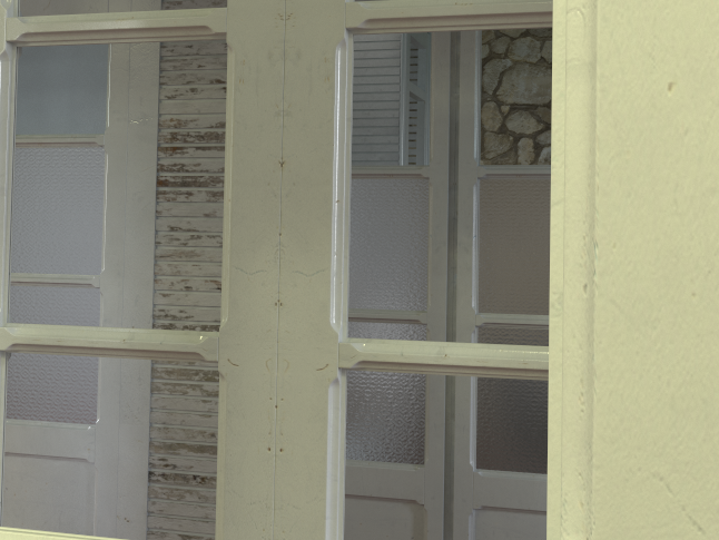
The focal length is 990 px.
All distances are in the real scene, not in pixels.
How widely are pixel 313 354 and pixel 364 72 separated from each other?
1697 mm

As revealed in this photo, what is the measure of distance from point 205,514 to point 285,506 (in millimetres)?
1787

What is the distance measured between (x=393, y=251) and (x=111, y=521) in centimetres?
120

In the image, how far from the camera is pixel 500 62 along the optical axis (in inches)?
107

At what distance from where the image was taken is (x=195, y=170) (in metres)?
2.98

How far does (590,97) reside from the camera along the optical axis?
344 mm

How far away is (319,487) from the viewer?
128 cm

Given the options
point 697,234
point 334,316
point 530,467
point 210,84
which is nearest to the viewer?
point 697,234

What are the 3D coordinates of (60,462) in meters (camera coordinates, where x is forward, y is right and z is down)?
(3.14, -0.93, 0.59)

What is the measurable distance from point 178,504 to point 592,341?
2826mm

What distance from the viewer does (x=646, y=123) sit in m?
0.33

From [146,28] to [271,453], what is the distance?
594mm

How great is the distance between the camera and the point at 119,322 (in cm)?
306

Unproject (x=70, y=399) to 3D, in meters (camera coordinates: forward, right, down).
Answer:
(3.12, -0.89, 0.40)

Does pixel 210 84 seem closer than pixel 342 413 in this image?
No

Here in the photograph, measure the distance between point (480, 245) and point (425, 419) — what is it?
51 centimetres

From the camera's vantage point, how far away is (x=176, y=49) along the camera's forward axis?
2.99m

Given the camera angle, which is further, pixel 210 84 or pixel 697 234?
pixel 210 84

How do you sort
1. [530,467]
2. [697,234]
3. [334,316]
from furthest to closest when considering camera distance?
[530,467] > [334,316] > [697,234]

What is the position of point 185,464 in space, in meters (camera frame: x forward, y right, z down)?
(3.01, -0.52, 0.58)

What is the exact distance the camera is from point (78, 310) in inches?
122

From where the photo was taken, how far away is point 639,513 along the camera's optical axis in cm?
34
